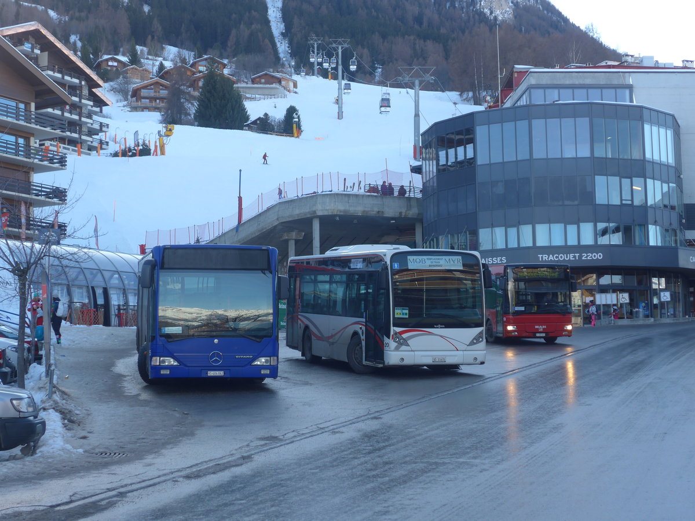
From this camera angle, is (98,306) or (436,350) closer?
(436,350)

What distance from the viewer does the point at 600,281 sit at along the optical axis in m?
53.3

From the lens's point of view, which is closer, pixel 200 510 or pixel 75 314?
pixel 200 510

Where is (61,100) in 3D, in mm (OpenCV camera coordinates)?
(-18118, -10131, 48406)

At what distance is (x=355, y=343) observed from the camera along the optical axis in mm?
19188

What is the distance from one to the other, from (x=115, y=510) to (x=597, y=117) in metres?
51.0

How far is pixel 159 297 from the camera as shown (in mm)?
14844

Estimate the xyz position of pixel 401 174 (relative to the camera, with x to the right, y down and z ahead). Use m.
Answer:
(4.30, -6.90, 61.41)

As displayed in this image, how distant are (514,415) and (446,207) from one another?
148 feet

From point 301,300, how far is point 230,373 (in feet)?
25.3

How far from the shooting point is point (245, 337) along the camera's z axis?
15.0 m

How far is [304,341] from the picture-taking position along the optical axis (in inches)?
898

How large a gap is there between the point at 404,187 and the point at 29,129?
26987 millimetres

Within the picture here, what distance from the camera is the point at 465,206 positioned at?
5494 centimetres

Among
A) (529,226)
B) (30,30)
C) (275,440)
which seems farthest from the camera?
(30,30)

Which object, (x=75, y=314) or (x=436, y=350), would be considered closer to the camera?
(x=436, y=350)

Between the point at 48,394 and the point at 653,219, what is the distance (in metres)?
48.7

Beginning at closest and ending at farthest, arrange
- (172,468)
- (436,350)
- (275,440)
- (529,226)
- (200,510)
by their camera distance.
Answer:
(200,510) → (172,468) → (275,440) → (436,350) → (529,226)

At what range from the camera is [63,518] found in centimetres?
645

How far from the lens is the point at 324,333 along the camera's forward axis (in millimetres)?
21125

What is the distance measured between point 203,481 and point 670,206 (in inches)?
2118

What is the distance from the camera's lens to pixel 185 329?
1480 cm

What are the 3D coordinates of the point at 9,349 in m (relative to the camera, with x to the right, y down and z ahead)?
(-8.14, 2.15, 18.42)
